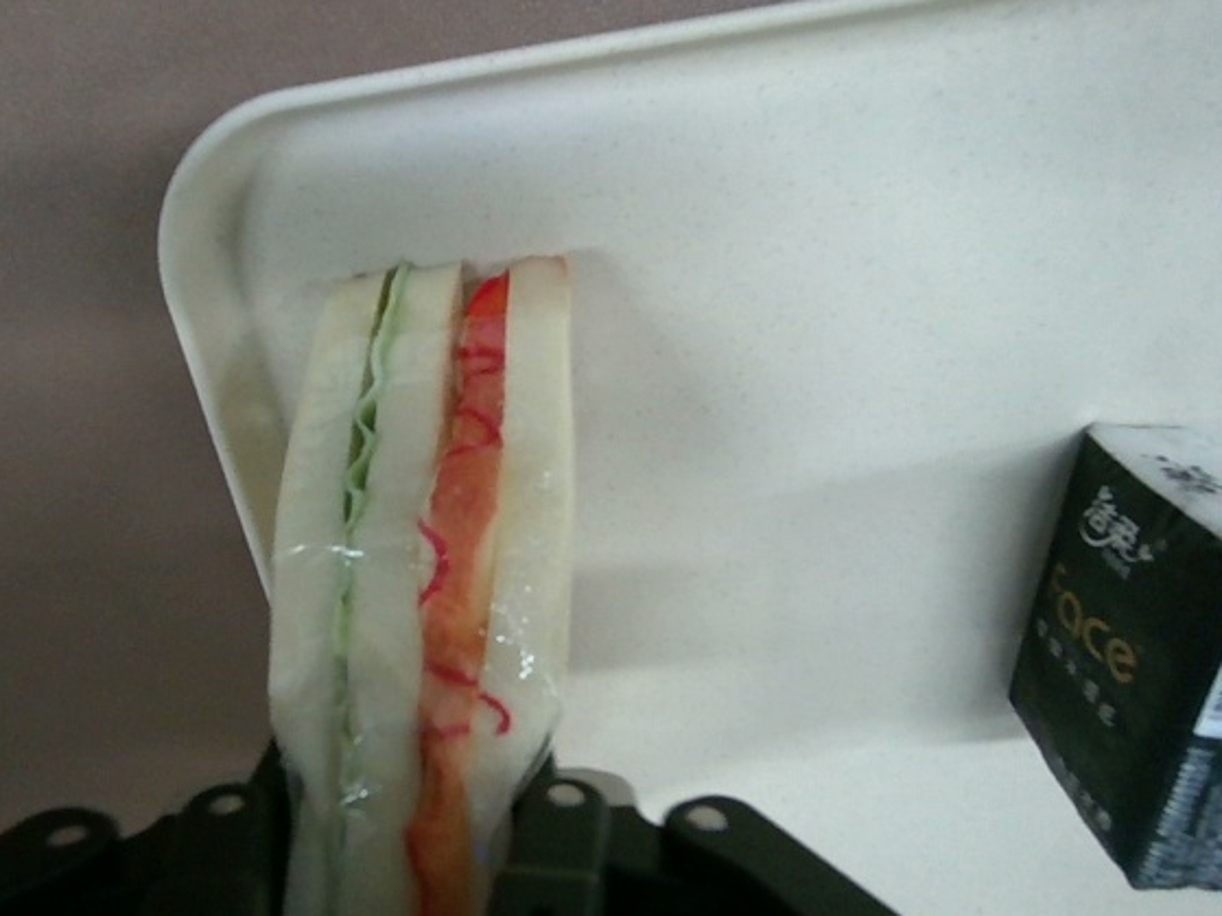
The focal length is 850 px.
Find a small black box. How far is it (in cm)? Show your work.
Position in the image: (1135, 654)
Edges: (1115, 425), (1115, 862)
Size in pixels = 862 - 425 = 437 px
True size ≈ 8.6 cm
Distance = focal length * true size / size in pixels = 850 * 8.6 / 437 = 16.7 cm
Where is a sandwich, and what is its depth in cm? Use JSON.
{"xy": [425, 608], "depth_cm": 12.4}
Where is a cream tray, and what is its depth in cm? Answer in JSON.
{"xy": [805, 348], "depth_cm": 17.8}
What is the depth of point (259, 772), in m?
0.120
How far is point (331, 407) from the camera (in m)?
0.141
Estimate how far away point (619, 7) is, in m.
0.158
